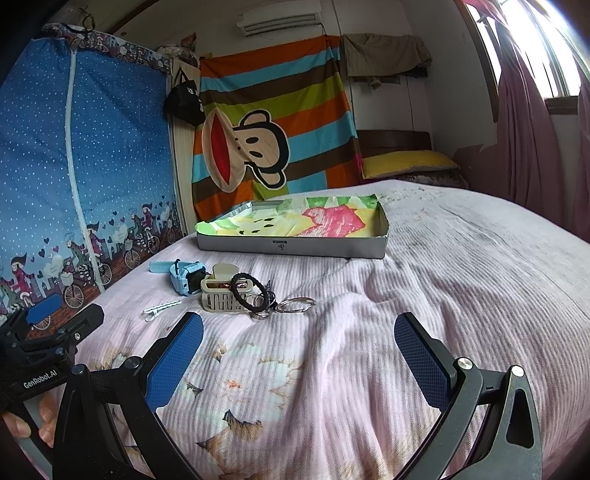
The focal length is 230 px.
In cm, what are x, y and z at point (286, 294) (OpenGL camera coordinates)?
(-1.2, -5.7, -28.4)

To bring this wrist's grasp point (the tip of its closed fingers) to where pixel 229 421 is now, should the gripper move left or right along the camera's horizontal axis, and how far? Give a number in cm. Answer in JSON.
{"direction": "left", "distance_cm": 4.5}

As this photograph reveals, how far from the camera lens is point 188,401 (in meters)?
0.12

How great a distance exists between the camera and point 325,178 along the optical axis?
1.60 meters

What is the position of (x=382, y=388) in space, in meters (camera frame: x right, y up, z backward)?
(0.062, -0.101, -0.133)

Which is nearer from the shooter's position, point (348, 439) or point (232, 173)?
point (348, 439)

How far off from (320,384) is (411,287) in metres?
0.16

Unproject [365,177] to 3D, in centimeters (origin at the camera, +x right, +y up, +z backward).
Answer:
(42.8, 44.2, -130.9)

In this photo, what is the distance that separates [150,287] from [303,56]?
2.09 metres

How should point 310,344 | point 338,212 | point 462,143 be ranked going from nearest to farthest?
point 310,344 < point 338,212 < point 462,143

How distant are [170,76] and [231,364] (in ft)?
5.85

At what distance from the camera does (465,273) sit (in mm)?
216

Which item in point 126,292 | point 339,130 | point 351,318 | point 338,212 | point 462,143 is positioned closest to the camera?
point 351,318

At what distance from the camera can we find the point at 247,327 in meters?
0.21

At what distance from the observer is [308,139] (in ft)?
5.28

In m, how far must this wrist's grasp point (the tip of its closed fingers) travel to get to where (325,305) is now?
0.11

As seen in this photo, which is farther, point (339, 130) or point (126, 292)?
point (339, 130)

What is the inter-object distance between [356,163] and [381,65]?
39.77 inches

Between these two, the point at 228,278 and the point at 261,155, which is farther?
the point at 261,155

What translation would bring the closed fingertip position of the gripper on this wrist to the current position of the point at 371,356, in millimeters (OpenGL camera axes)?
(60, -51, -34)

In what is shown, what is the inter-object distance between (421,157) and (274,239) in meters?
1.35

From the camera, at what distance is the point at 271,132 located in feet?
5.33

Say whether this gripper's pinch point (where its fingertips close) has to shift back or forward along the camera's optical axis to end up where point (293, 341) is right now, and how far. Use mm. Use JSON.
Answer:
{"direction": "forward", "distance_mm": 59}

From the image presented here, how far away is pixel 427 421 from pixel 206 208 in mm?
1662

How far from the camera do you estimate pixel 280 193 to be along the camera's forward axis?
1.60 m

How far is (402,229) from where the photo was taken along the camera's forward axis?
388 millimetres

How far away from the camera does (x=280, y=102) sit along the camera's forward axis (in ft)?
5.18
